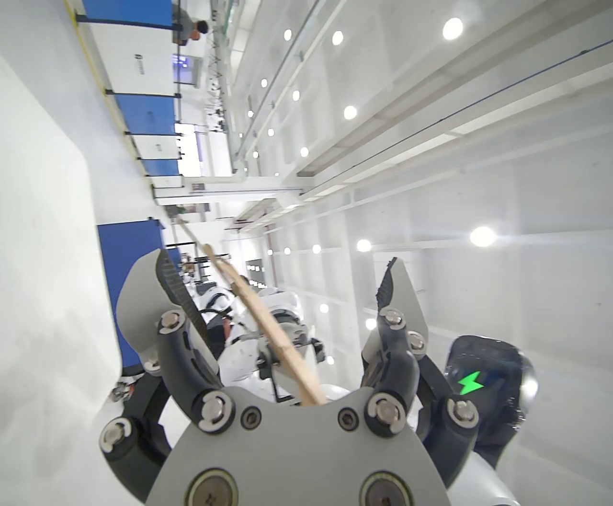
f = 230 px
### Is pixel (266, 270) in excess of 20 m from the lens?
a. Yes
b. No
b

### Can you tell how far pixel (119, 52) is from the camera?
a. 2.66 m
b. 5.47 m
a

### Which one is closer to the lens, pixel (349, 130) or pixel (532, 115), in this image?
a. pixel (532, 115)
b. pixel (349, 130)
a

### Straight-line distance, pixel (354, 221) to pixel (532, 115)?
a. 6.77 m
b. 3.29 m
c. 1.60 m
b

### depth from camera for pixel (354, 221)
a. 2.93 m
b. 5.24 m
c. 1.63 m
d. 0.91 m
b

### Need to know the nearer one: pixel (430, 73) or pixel (471, 371).
a. pixel (430, 73)
b. pixel (471, 371)
b

